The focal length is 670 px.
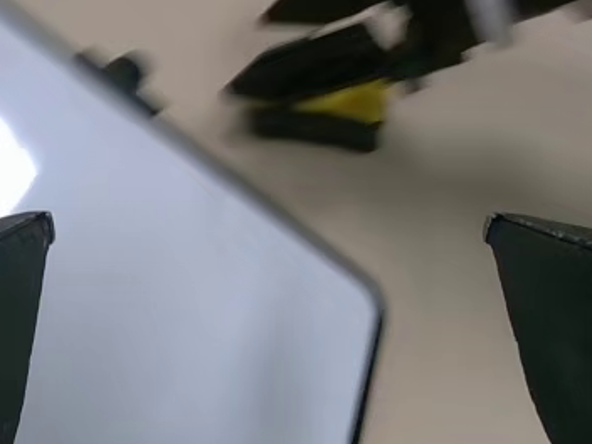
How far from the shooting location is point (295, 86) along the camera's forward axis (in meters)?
0.310

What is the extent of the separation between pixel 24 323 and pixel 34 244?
0.039ft

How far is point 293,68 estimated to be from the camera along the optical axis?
0.998 ft

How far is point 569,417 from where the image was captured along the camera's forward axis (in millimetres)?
87

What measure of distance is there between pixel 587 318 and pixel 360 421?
0.147 meters

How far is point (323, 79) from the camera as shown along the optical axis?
0.989ft

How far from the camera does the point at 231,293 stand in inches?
8.32

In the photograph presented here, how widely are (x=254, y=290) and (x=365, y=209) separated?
10.1cm

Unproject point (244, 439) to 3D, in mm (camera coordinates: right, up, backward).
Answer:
(-15, -61, -191)

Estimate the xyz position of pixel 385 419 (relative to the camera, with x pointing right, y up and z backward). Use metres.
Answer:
(0.029, -0.066, -0.230)

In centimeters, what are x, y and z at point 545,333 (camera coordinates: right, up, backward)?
(3.3, -1.5, -9.2)

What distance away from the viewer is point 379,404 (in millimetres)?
234

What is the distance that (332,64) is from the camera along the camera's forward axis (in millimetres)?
295

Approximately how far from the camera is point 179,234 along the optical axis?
0.688ft

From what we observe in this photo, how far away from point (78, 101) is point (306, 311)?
103 millimetres

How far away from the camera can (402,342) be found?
0.829 ft

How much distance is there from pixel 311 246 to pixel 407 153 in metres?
0.112
